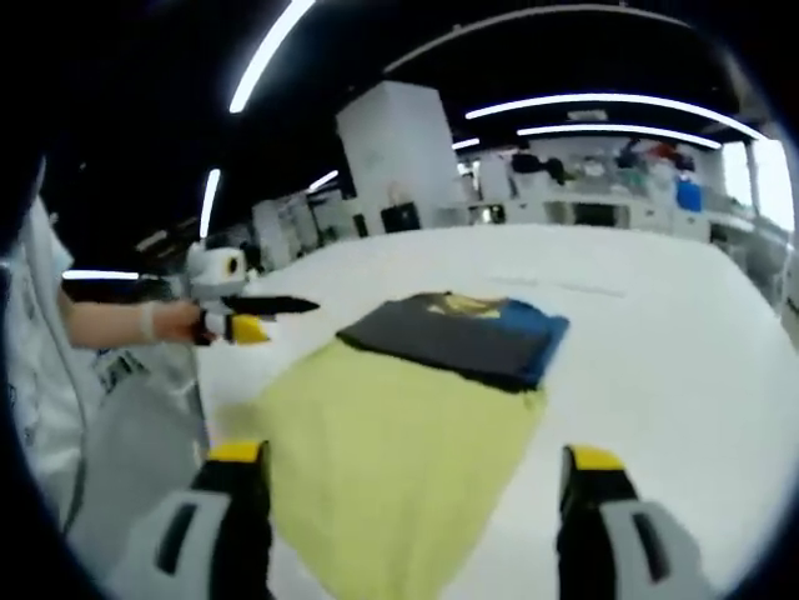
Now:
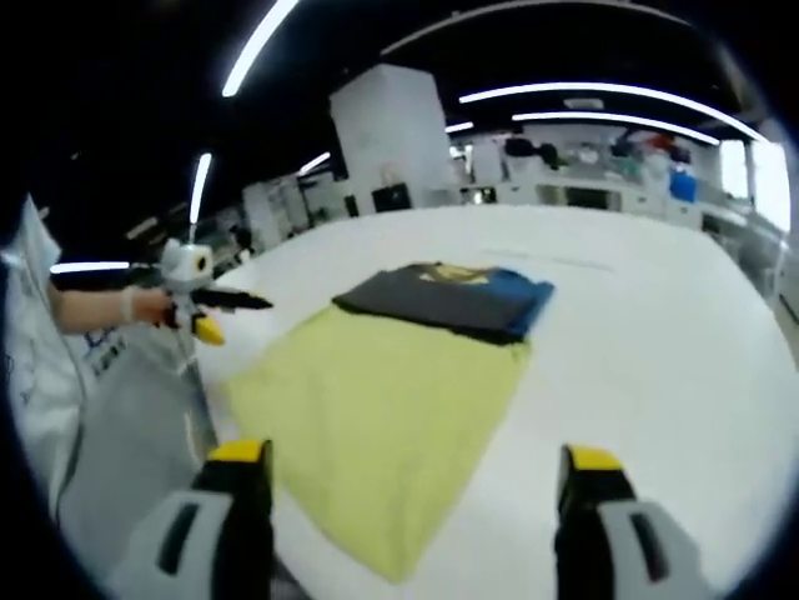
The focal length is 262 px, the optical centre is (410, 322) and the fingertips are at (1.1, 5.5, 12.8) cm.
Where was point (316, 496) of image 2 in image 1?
[315, 545]
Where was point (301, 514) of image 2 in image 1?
[299, 564]
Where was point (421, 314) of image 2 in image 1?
[429, 353]
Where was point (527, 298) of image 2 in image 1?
[541, 335]
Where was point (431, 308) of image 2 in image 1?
[440, 346]
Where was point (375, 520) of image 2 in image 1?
[376, 572]
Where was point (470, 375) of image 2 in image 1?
[480, 427]
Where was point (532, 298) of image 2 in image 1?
[546, 334]
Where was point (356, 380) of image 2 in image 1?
[360, 429]
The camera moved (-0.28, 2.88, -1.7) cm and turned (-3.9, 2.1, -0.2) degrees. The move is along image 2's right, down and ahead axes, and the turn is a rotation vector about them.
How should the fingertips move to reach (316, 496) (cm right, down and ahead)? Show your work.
In image 1: (315, 545)
Lens distortion: too large to triangulate
Depth by eye ≈ 16.4 cm
Right of the camera ≈ -7.4 cm
Down from the camera ≈ 13.7 cm
Offset = (right, down, depth) - fingertips = (-7.4, 13.7, 16.4) - (1.1, 5.5, 12.8) = (-8.5, 8.2, 3.6) cm
Would closing now pinch that exact spot? no
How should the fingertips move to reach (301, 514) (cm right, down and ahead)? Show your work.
In image 1: (299, 564)
Lens distortion: too large to triangulate
Depth by eye ≈ 15.2 cm
Right of the camera ≈ -8.6 cm
Down from the camera ≈ 15.0 cm
Offset = (right, down, depth) - fingertips = (-8.6, 15.0, 15.2) - (1.1, 5.5, 12.8) = (-9.7, 9.5, 2.4) cm
Would closing now pinch that exact spot? no
